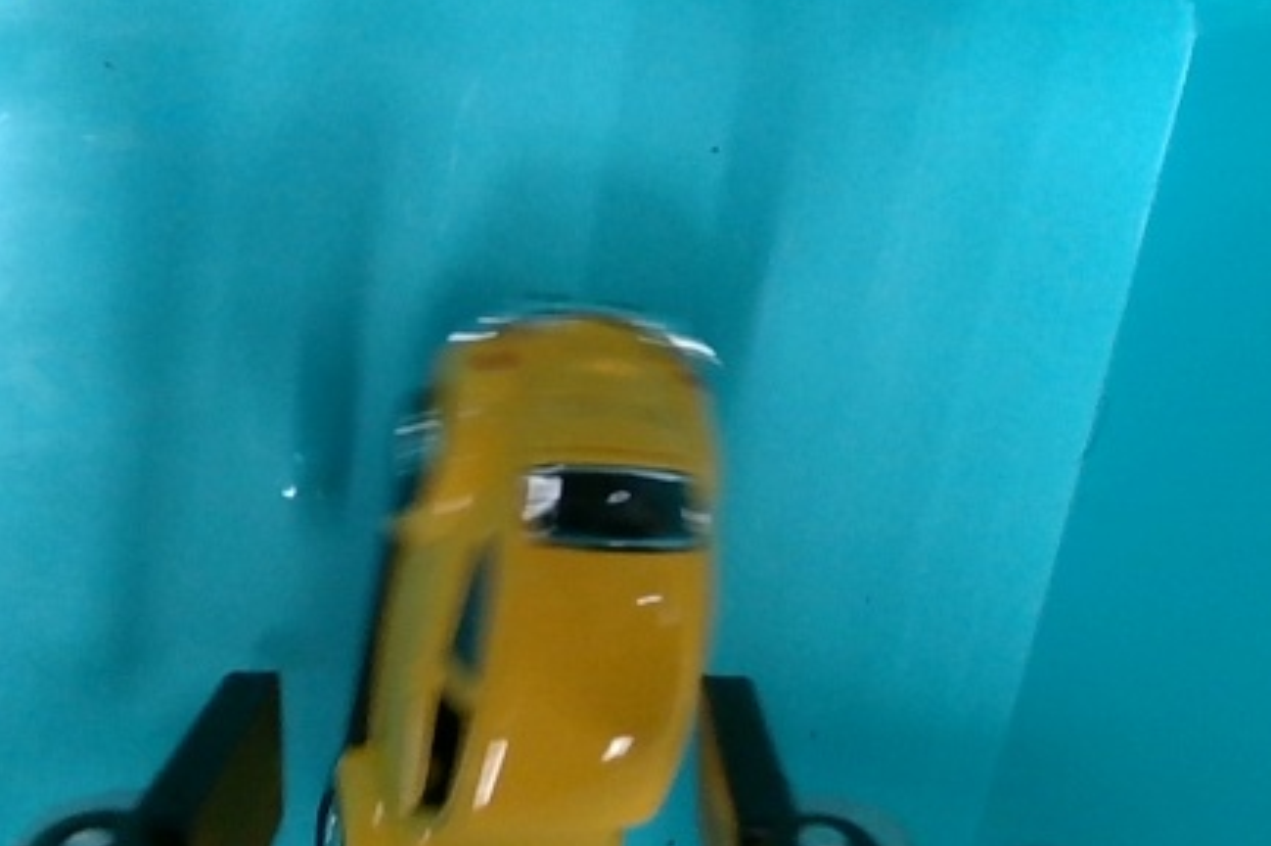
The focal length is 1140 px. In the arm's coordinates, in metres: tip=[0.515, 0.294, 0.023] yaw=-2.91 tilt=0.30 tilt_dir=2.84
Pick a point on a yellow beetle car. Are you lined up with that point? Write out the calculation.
Yellow beetle car: at (535, 656)
Where the gripper would land: (489, 731)
Error right in the image ~ 0.004 m
Error up in the image ~ 0.020 m
Image right, in the arm's axes = (cos(yaw), sin(yaw)) = (cos(-2.91), sin(-2.91)) = (-0.973, -0.230)
Image up, in the arm's axes = (-sin(yaw), cos(yaw)) = (0.230, -0.973)
Move = error right * image right + error up * image up = 0.004 * (-0.973, -0.230) + 0.020 * (0.230, -0.973) = (0.001, -0.020) m
Goal = tip + move = (0.515, 0.294) + (0.001, -0.020) = (0.516, 0.274) m
Length of the move = sqrt(0.001**2 + (-0.020)**2) = 0.02002 m
Lined up (within 0.02 m)? 0.02002 >= 0.02, so no
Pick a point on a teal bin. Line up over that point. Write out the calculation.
Teal bin: at (171, 1)
Where the gripper would land: (489, 731)
Error right in the image ~ -0.036 m
Error up in the image ~ 0.103 m
Image right, in the arm's axes = (cos(yaw), sin(yaw)) = (cos(-2.91), sin(-2.91)) = (-0.973, -0.230)
Image up, in the arm's axes = (-sin(yaw), cos(yaw)) = (0.230, -0.973)
Move = error right * image right + error up * image up = -0.036 * (-0.973, -0.230) + 0.103 * (0.230, -0.973) = (0.059, -0.092) m
Goal = tip + move = (0.515, 0.294) + (0.059, -0.092) = (0.574, 0.202) m
Length of the move = sqrt(0.059**2 + (-0.092)**2) = 0.109 m
Lined up before moving (within 0.02 m)? 0.109 >= 0.02, so no
